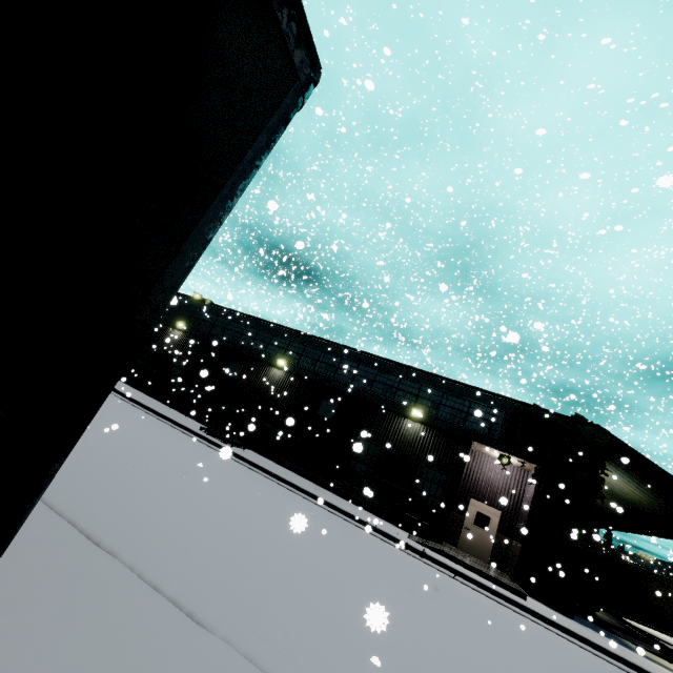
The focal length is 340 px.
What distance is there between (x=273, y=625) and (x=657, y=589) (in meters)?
25.9

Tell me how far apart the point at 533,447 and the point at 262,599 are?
15.6 m

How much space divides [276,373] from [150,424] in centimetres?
846

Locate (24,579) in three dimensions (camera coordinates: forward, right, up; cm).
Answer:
(257, -239, -186)

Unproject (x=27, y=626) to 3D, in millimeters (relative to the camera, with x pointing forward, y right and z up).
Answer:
(2215, -2031, -1907)

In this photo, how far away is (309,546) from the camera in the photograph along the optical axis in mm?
7770

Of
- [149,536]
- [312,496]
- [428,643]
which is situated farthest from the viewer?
[312,496]

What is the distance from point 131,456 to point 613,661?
1519 cm

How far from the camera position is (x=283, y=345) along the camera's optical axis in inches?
888

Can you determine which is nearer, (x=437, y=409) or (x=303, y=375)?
(x=437, y=409)

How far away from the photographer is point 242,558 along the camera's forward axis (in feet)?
17.9

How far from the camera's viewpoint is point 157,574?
335 cm

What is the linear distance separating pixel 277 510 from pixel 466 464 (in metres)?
12.5

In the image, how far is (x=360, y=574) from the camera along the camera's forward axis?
746 cm

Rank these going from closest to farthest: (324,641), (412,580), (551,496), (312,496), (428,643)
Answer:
(324,641)
(428,643)
(412,580)
(312,496)
(551,496)

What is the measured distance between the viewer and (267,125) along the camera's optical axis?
1.74 meters

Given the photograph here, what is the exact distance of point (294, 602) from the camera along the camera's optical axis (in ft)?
15.9

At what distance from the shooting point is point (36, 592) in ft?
8.26

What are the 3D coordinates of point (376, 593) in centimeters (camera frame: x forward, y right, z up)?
(676, 81, -516)

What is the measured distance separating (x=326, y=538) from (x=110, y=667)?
7.77 meters

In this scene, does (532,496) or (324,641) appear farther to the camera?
(532,496)

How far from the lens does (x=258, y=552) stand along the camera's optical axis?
6.01 metres

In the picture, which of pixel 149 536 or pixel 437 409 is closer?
pixel 149 536
